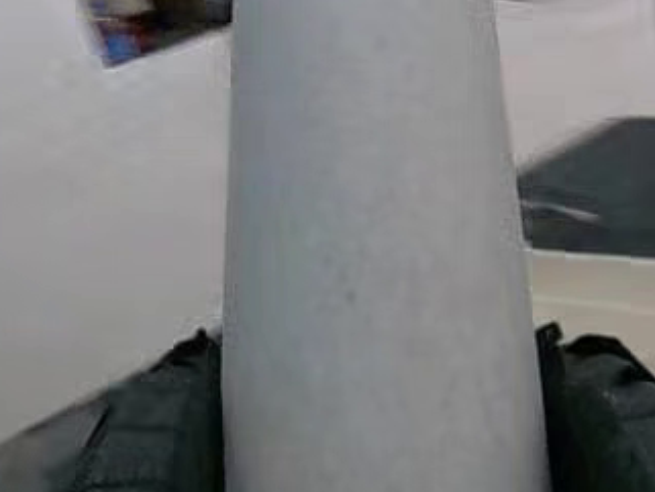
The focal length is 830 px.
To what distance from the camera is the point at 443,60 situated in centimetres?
8.5

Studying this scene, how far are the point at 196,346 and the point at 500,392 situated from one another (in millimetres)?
35

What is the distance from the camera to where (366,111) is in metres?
0.083

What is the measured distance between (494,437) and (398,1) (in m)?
0.045

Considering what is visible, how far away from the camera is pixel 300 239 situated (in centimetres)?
8.2

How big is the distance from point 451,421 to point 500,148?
3.0 centimetres

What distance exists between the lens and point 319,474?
0.249 ft

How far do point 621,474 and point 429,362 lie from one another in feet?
0.063

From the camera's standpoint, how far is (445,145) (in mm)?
83

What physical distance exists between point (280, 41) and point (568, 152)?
28.86 inches

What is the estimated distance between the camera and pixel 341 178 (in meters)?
0.082

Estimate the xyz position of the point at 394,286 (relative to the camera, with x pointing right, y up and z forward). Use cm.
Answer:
(0.6, -0.4, 7.9)

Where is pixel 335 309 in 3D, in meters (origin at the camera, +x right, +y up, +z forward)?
(0.001, -0.006, 0.079)

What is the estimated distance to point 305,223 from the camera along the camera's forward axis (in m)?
0.082

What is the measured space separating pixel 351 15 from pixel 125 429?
1.84 inches

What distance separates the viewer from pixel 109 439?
0.239 ft

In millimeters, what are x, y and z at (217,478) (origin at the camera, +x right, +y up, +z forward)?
(-11, -22, 79)

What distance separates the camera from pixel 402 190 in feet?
0.266
